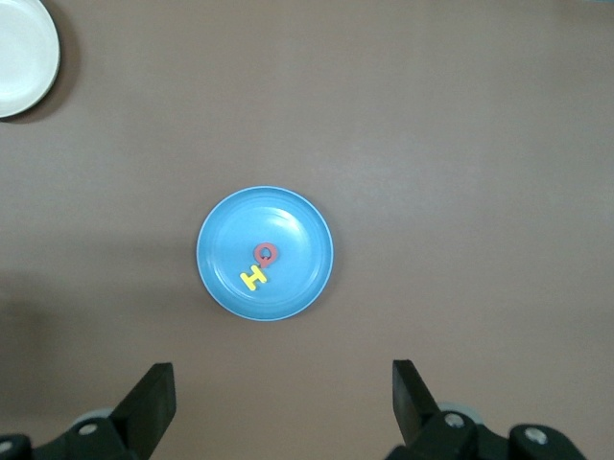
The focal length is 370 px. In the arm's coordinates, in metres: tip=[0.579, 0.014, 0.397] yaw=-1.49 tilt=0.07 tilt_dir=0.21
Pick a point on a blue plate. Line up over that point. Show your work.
Blue plate: pixel (265, 240)
Spot straight below the gripper: (302, 259)
Error right in the picture ≈ -0.055 m
Error up in the picture ≈ 0.030 m
Picture right, in the arm's axes = (cos(yaw), sin(yaw)) = (cos(-1.49), sin(-1.49)) = (0.081, -0.997)
Picture up, in the arm's axes = (-sin(yaw), cos(yaw)) = (0.997, 0.081)
Move = error right · picture right + error up · picture up = -0.055 · (0.081, -0.997) + 0.030 · (0.997, 0.081) = (0.025, 0.057) m
New position = tip + move = (0.579, 0.014) + (0.025, 0.057) = (0.604, 0.071) m
Distance to move = √(0.025² + 0.057²) = 0.062 m
Lined up before moving (within 0.02 m)? 0.062 ≥ 0.02, so no
